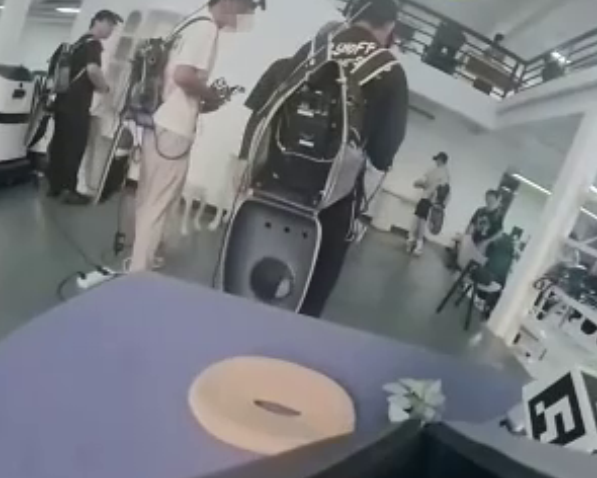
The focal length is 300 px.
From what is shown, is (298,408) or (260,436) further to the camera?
(298,408)

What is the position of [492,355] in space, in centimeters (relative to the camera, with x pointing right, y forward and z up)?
(161.1, 212.6, -101.6)

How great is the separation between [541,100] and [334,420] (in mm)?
4061

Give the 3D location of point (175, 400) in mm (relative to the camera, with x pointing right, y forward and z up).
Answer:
(-173, 387, -201)

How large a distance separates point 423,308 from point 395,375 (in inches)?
98.56

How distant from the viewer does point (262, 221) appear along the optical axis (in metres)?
1.117

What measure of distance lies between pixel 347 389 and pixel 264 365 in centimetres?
13.5

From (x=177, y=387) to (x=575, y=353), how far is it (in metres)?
2.821

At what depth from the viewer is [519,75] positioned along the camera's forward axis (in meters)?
3.869

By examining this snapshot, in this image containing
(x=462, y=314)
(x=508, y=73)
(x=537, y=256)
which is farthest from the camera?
(x=508, y=73)

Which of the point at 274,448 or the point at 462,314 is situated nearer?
the point at 274,448

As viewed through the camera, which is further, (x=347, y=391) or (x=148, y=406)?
(x=347, y=391)

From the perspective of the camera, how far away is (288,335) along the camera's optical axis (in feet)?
1.884

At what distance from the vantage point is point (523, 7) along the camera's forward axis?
4.241 metres

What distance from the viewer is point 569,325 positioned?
6.755 ft

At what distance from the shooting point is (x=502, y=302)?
7.935 ft

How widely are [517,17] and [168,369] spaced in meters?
7.771

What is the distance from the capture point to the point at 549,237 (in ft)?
6.658

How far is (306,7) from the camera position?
279.5cm

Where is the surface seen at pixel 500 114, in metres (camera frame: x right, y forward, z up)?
(2.846, 3.761, 2.002)

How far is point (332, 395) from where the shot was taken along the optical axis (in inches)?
16.06

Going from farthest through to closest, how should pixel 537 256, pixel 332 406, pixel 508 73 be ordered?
pixel 508 73, pixel 537 256, pixel 332 406

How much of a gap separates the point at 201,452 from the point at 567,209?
291.4 centimetres
